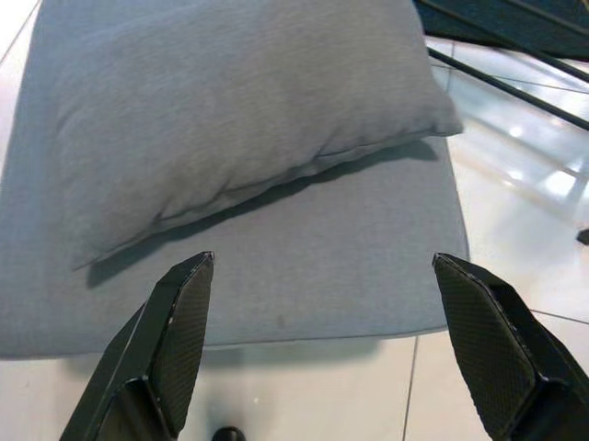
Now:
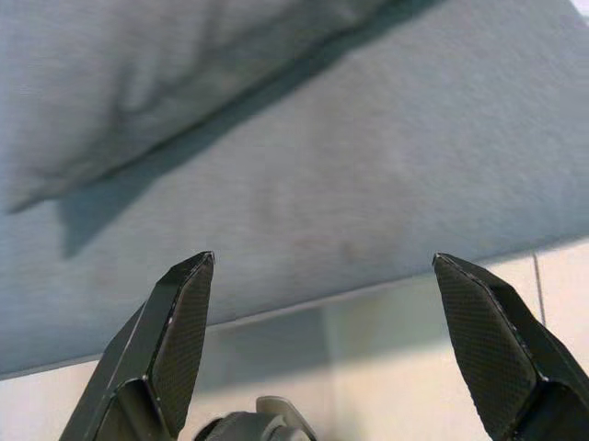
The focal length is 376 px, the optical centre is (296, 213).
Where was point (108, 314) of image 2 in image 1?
[113, 332]
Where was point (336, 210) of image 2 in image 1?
[279, 293]
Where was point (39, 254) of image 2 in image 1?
[68, 279]
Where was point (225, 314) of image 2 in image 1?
hidden
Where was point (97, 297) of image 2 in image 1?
[107, 318]
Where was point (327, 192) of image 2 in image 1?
[276, 280]
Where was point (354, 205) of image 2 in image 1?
[291, 292]
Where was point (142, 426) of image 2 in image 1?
on the gripper
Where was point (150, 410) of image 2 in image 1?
on the gripper
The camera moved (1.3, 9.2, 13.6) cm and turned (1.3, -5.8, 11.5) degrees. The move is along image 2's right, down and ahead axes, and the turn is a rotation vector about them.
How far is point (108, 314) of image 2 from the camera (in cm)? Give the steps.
Match in image 1: (113, 332)
Lens distortion: small
With the camera's turn undone = (113, 332) rotated by (-1.3, 5.8, -11.5) degrees = (183, 366)
Shift in x = 183 - 108 = 75 px
Pixels from centre = 183 - 296 = -113 px
Depth = (focal length * move right - pixels from centre * move ahead) / shift = (376 * 1.3 - (-113) * 13.6) / 75 = (488.8 - (-1536.8)) / 75 = 2025.6 / 75 = 27.0 cm
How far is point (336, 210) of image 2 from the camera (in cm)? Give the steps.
Match in image 1: (279, 293)
Lens distortion: small
With the camera's turn undone = (279, 293) rotated by (-1.3, 5.8, -11.5) degrees = (334, 300)
Shift in y = 300 - 210 = 90 px
Pixels from centre = 300 - 213 = 87 px
Depth = (focal length * move down - pixels from centre * move ahead) / shift = (376 * 9.2 - 87 * 13.6) / 90 = (3459.2 - 1183.2) / 90 = 2276 / 90 = 25.3 cm
